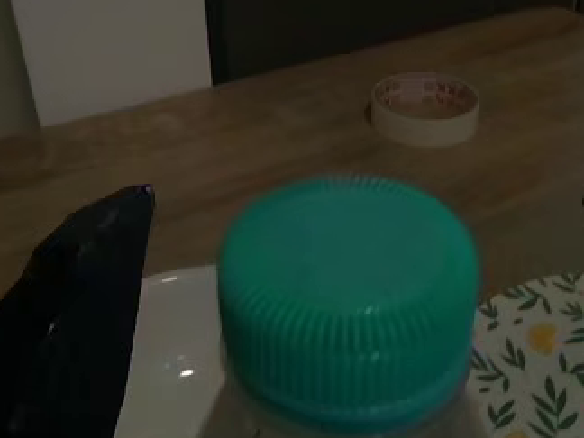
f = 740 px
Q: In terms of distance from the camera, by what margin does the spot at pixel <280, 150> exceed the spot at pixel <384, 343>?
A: I'd say 46.0 cm.
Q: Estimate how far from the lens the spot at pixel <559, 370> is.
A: Roughly 32.9 cm.
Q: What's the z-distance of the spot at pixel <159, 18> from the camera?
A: 54.2 cm from the camera.
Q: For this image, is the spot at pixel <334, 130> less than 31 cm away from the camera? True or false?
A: False.
